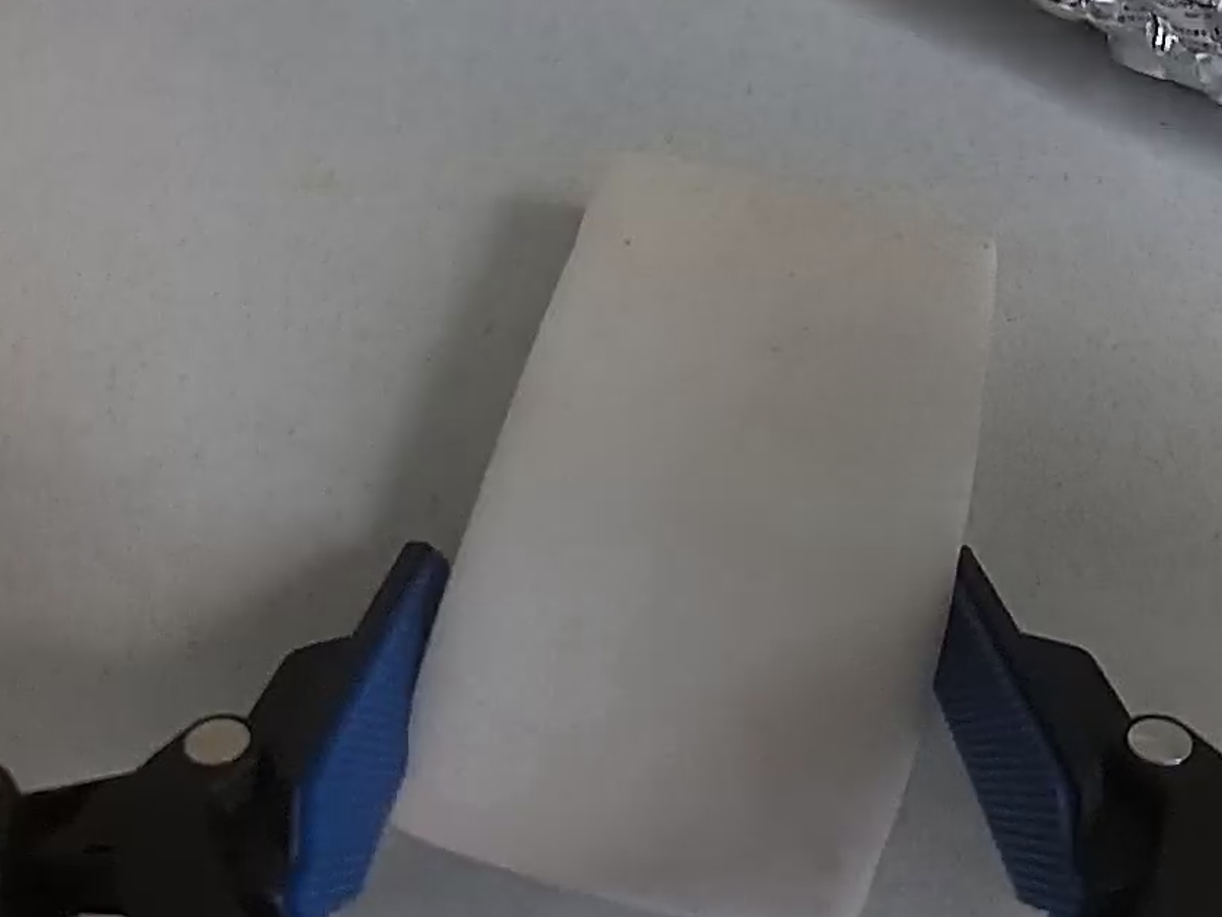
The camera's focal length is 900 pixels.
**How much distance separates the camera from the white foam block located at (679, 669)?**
10.0cm

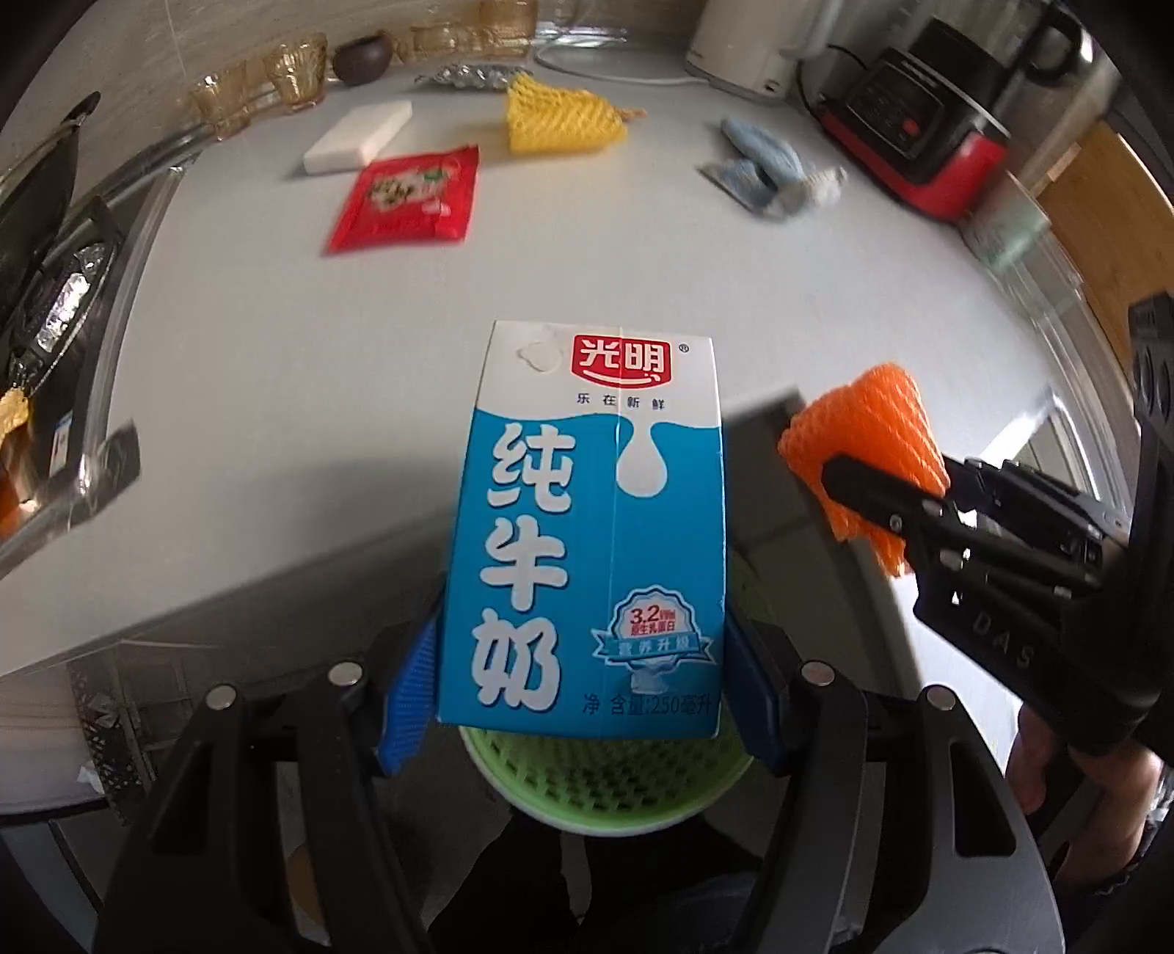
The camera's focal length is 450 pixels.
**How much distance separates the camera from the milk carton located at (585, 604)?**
9.4cm

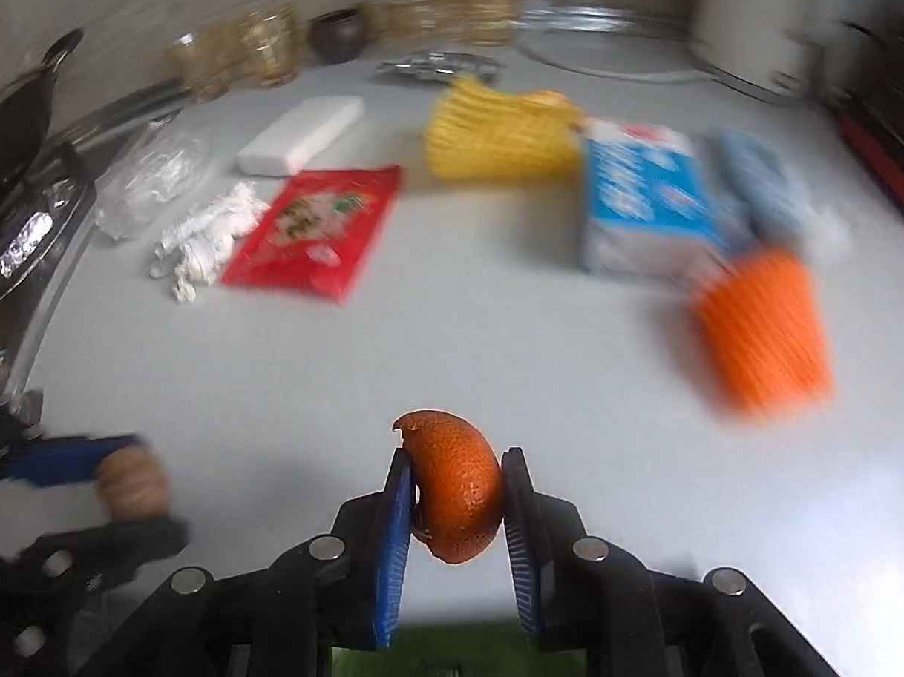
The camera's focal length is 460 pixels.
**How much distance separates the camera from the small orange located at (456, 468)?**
10.7cm

